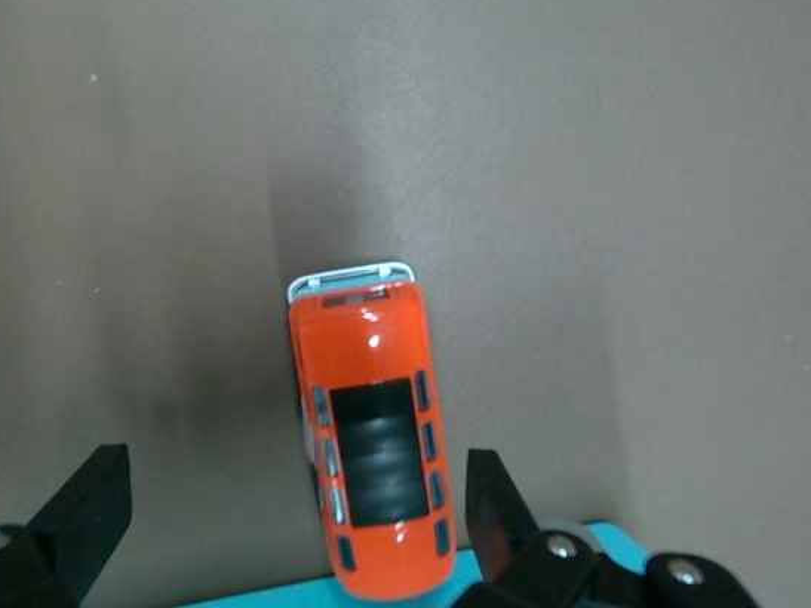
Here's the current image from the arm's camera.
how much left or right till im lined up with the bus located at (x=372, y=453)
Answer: 21 millimetres to the right.
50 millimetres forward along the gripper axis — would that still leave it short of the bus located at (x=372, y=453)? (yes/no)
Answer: No.
